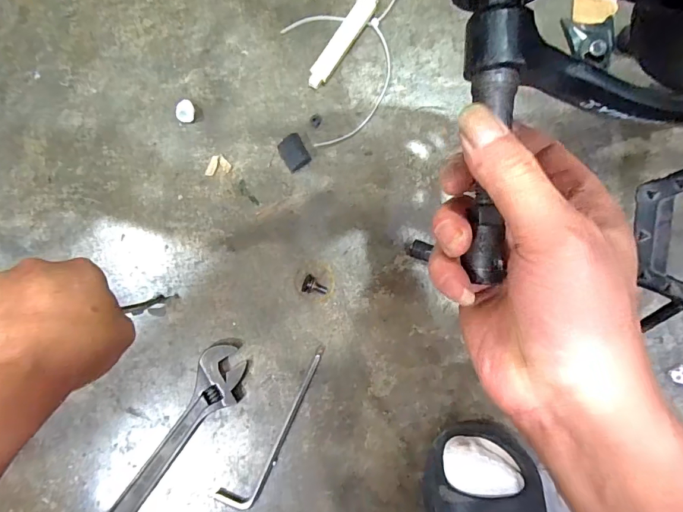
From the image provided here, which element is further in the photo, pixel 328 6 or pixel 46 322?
pixel 328 6

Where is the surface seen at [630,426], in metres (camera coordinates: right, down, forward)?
(0.108, 0.064, 0.155)

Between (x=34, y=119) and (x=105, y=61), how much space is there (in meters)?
0.111

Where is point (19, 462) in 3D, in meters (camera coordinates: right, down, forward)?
(-0.367, 0.236, 0.472)

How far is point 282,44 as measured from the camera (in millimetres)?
483

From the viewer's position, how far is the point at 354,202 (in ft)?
1.541

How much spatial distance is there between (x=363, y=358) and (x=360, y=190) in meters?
0.189

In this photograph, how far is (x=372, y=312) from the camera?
0.464 metres

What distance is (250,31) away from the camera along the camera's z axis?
0.485 meters

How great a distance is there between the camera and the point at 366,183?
46.8 centimetres

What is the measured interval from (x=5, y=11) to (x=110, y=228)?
303 mm

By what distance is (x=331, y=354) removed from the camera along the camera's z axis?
1.512 ft

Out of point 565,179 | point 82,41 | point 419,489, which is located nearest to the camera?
point 565,179

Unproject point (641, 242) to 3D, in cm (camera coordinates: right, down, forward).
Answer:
(19.7, -0.9, 27.0)

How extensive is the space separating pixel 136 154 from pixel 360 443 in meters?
0.421

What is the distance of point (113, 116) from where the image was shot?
1.614ft

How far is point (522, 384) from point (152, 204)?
0.445 metres

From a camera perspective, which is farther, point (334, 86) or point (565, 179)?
point (334, 86)

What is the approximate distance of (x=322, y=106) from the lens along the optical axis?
0.477 metres

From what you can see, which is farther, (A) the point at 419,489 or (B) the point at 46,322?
(A) the point at 419,489

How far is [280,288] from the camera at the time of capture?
1.541 ft

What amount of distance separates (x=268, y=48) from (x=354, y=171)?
0.178 m

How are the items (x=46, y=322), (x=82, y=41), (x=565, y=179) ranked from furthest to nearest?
1. (x=82, y=41)
2. (x=46, y=322)
3. (x=565, y=179)
